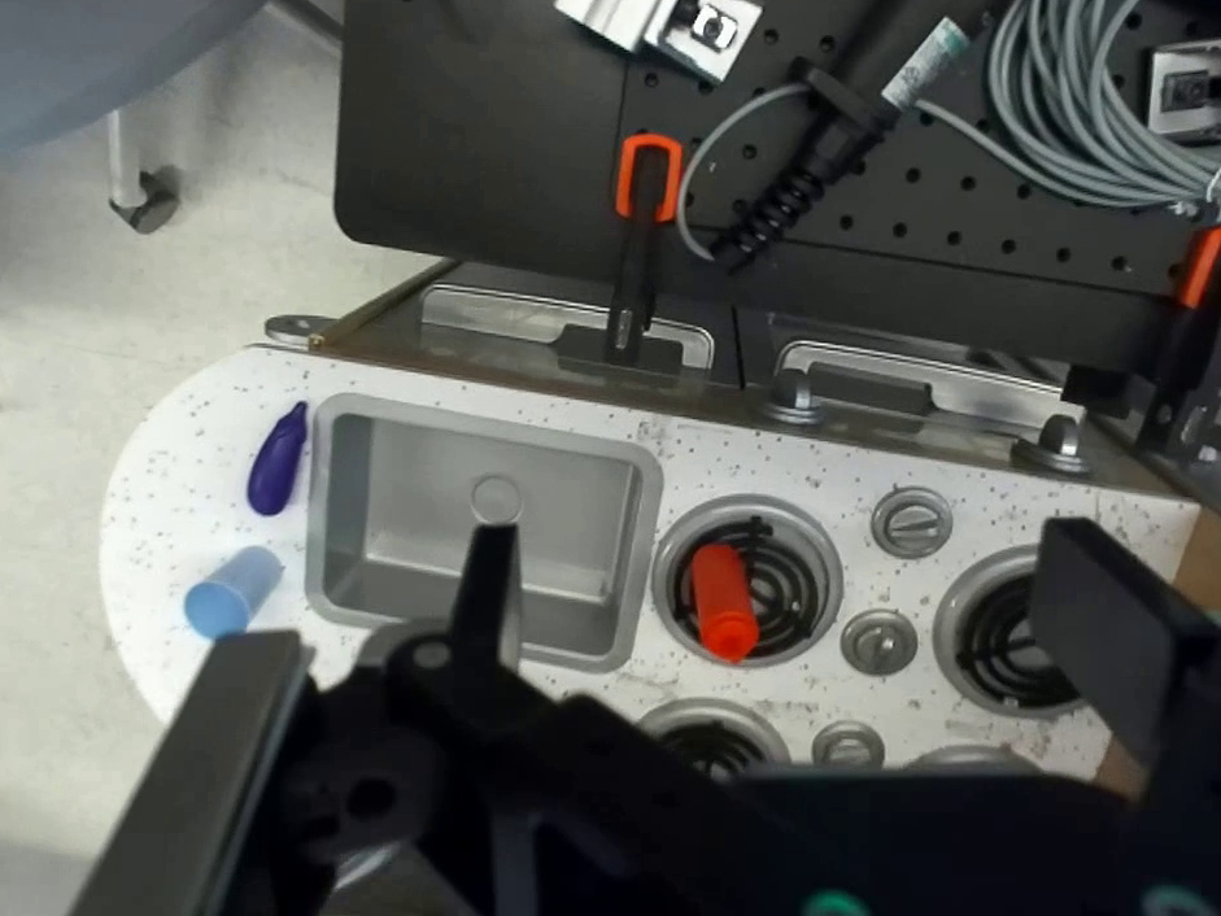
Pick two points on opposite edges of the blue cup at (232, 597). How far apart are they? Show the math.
Actual size ≈ 7.5 cm
Edge pixels: (193, 628), (279, 561)
Size in pixels = √((279 − 193)² + (628 − 561)²) = 109 px
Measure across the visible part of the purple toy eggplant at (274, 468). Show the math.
Actual size ≈ 7.4 cm
Edge pixels: (263, 513), (288, 413)
Size in pixels = √((288 − 263)² + (513 − 413)²) = 103 px
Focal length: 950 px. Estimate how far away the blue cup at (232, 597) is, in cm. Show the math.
Depth = focal length × actual size ÷ size in pixels = 950 × 7.5 ÷ 109 = 65.4 cm
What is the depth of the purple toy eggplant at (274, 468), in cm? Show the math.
Depth = focal length × actual size ÷ size in pixels = 950 × 7.4 ÷ 103 = 68.3 cm
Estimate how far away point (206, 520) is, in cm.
71.0
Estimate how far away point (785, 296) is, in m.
0.476
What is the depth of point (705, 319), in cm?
82.4
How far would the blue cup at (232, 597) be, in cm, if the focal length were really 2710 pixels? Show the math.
Depth = focal length × actual size ÷ size in pixels = 2710 × 7.5 ÷ 109 = 186.5 cm
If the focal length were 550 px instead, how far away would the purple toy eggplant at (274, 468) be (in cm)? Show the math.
Depth = focal length × actual size ÷ size in pixels = 550 × 7.4 ÷ 103 = 39.5 cm
